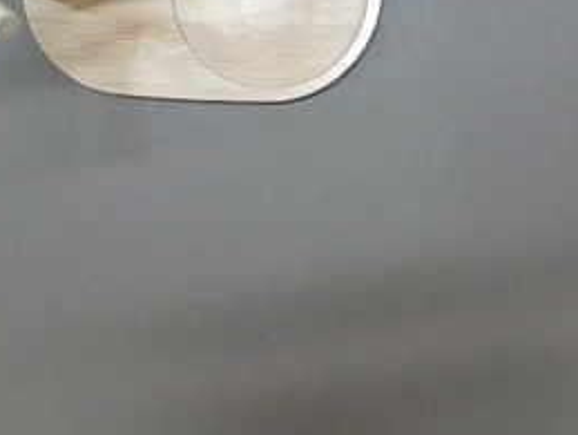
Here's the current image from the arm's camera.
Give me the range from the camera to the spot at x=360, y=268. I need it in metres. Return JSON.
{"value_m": 0.541}

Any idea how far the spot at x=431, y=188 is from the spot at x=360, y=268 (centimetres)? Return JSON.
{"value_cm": 6.7}

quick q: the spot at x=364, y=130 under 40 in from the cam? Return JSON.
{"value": true}

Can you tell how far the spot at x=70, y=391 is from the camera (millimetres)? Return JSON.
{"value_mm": 568}

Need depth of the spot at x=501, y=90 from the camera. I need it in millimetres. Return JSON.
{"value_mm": 521}

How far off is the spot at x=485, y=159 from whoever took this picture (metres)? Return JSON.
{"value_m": 0.526}

